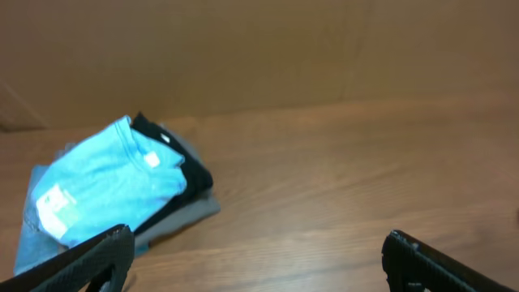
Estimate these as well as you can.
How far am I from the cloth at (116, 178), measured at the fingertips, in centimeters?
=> Approx. 43.8 cm
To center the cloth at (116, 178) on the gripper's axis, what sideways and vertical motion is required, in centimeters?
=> Left 25.1 cm, down 17.8 cm
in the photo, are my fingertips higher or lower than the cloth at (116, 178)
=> Lower
